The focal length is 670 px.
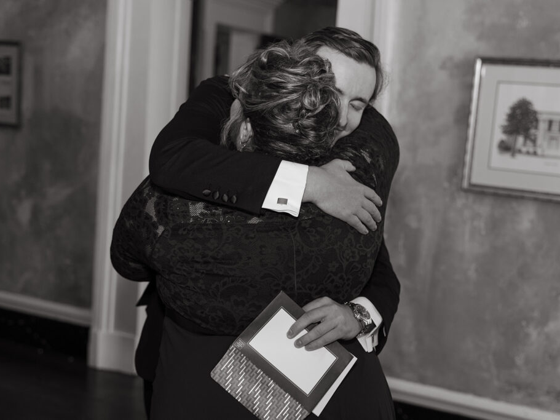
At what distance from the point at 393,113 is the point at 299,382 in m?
2.29

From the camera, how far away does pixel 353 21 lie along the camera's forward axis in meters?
3.35

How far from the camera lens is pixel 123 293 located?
421 centimetres

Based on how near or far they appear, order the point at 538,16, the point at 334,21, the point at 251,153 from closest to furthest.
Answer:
1. the point at 251,153
2. the point at 538,16
3. the point at 334,21

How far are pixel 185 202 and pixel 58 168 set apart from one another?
11.3ft

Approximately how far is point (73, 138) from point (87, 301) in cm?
109

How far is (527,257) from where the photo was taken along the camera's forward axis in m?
3.12

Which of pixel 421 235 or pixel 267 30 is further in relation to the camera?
pixel 267 30

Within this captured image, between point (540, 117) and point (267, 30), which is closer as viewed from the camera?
point (540, 117)

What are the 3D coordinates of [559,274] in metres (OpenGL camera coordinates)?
(1.29, -0.30, -3.06)

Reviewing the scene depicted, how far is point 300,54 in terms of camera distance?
1.29 meters

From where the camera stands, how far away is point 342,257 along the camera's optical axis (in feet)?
4.28

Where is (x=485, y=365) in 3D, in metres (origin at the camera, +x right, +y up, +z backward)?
(1.01, -0.76, -3.25)

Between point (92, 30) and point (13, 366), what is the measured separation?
217 cm

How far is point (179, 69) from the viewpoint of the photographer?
414 cm

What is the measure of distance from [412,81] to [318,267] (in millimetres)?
2226

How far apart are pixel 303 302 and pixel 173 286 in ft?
0.87

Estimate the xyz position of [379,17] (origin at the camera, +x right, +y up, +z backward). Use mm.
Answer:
(490, 946, -3268)

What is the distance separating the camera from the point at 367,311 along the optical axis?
1.49m

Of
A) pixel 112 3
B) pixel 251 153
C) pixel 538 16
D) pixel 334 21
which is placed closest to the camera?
pixel 251 153

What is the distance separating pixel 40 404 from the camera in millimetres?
3601

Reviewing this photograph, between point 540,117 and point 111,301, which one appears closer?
point 540,117

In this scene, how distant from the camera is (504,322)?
319 cm
